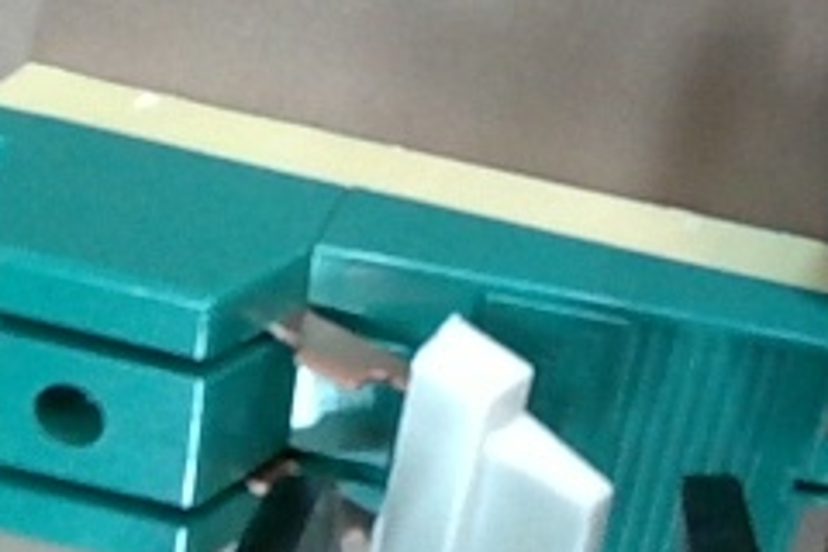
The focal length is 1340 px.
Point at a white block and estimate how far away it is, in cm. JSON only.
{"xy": [484, 505], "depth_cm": 15.0}
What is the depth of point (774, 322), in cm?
16.4
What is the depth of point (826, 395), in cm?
16.5
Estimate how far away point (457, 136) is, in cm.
19.0
